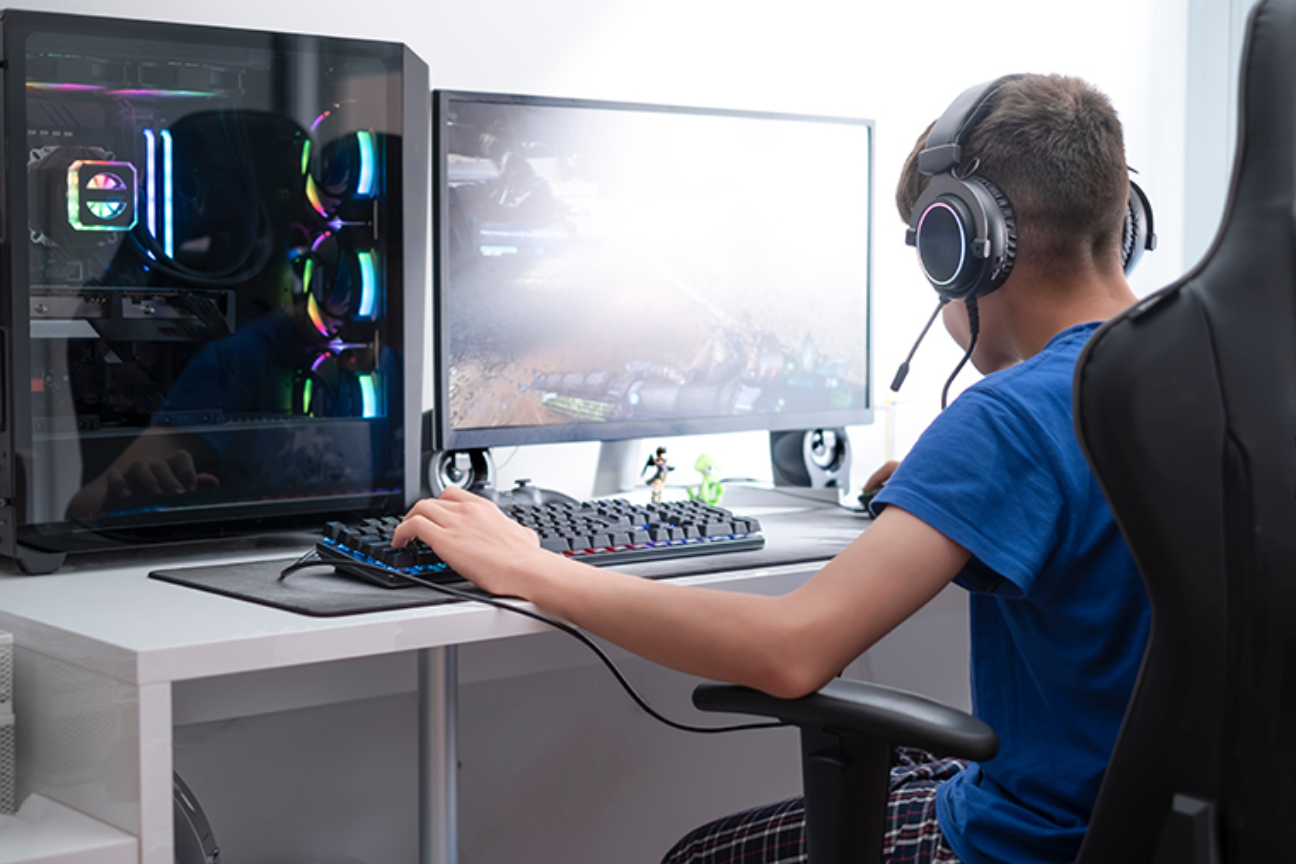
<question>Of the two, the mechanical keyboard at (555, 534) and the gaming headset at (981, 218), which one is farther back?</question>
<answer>The mechanical keyboard, I'd say.</answer>
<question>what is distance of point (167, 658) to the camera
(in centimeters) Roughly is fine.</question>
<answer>Point (167, 658) sits about 131 cm away.</answer>
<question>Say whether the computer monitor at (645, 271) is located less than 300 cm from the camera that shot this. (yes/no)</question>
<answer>yes</answer>
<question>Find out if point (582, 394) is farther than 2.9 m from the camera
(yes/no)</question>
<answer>no</answer>
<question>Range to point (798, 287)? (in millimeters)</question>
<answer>Somewhere near 2134 mm.</answer>
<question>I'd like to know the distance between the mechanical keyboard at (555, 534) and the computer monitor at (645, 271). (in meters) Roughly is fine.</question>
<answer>My estimate is 0.50 m.</answer>
